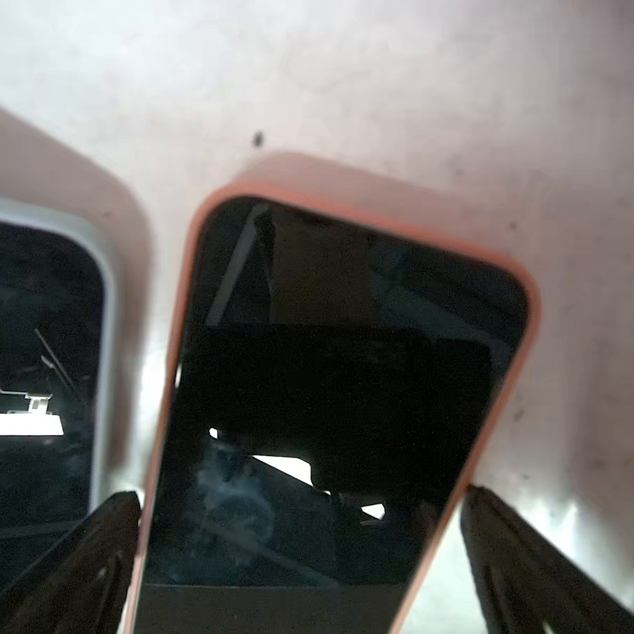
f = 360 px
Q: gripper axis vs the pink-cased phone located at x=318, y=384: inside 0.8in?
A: Nope.
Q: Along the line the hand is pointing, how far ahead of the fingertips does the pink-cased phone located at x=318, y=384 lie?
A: 0.3in.
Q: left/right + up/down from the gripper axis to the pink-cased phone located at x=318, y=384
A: 0.2in right, 1.4in up.
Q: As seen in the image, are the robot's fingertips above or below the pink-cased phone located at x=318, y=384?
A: Below.
